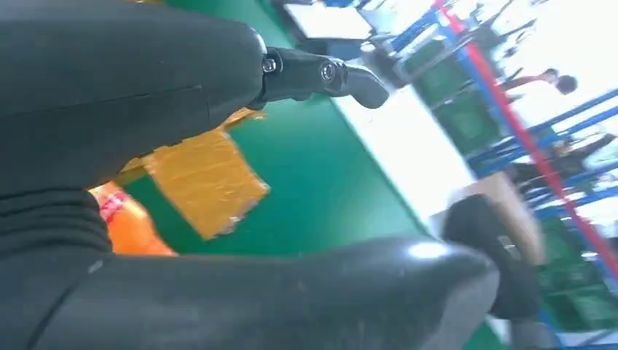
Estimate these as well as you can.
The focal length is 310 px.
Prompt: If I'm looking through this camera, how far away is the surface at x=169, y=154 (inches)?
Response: 15.3

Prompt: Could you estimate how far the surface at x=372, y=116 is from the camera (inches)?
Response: 34.6

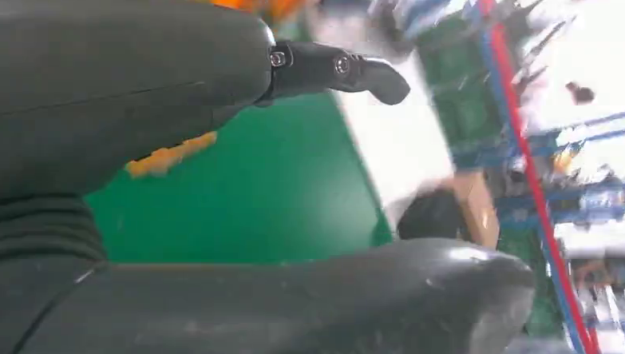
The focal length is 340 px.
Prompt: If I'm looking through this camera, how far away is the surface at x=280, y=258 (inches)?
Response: 20.4

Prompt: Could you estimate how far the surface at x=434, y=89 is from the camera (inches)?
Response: 97.0

